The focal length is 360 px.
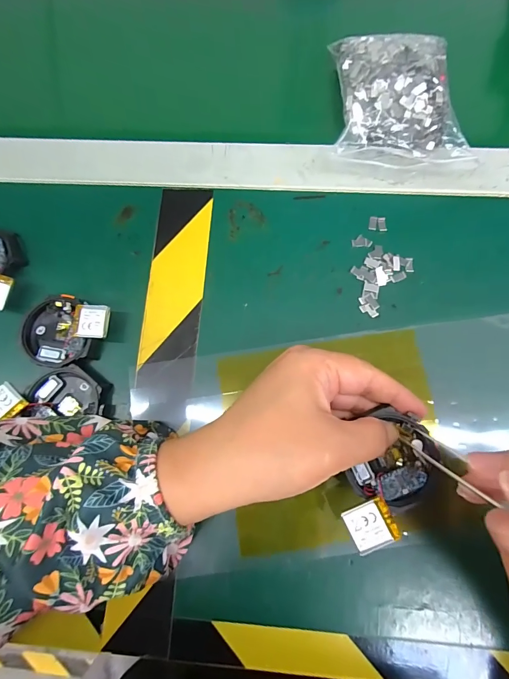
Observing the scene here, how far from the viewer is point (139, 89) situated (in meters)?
0.733

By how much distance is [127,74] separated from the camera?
0.707 meters

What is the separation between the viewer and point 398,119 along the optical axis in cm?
26.4

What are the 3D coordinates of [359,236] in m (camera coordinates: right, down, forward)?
(0.076, -0.074, 0.256)

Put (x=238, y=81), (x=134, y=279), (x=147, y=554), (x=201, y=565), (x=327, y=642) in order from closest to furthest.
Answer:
(x=147, y=554)
(x=327, y=642)
(x=201, y=565)
(x=134, y=279)
(x=238, y=81)

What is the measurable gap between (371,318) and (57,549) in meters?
0.214

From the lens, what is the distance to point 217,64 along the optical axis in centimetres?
83.3

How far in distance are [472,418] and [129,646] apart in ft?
0.802

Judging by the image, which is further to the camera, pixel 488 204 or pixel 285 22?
pixel 285 22

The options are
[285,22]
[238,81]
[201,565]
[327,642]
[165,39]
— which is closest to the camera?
[327,642]

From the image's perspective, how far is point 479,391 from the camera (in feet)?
0.752

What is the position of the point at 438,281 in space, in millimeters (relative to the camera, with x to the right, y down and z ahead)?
(128, -40, 248)

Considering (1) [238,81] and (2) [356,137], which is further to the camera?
(1) [238,81]

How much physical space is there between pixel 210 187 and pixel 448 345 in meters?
0.206

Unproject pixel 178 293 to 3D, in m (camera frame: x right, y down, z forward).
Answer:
(-0.054, -0.032, 0.251)

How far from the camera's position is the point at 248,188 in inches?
10.60

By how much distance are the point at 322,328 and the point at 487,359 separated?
10.8cm

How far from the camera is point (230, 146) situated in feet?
0.917

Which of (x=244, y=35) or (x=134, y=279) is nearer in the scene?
(x=134, y=279)

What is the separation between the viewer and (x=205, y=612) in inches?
8.71

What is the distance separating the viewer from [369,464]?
0.192 meters

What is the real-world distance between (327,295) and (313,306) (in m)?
0.012

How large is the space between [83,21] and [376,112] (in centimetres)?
65.2
